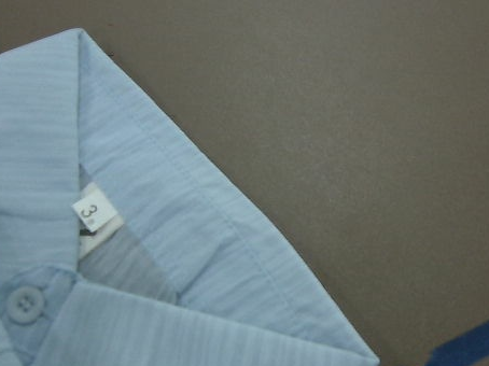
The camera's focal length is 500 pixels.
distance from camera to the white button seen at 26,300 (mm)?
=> 171 millimeters from the camera.
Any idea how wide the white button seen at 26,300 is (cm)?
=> Roughly 1.3 centimeters.
